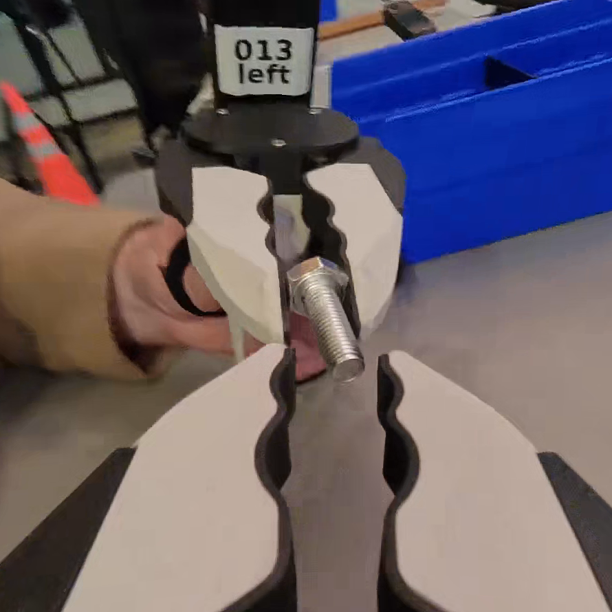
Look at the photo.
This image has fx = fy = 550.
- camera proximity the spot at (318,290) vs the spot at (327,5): The spot at (318,290).
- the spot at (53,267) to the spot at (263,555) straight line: 28.9cm.
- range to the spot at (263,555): 7.2cm.
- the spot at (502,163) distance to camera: 36.2cm.
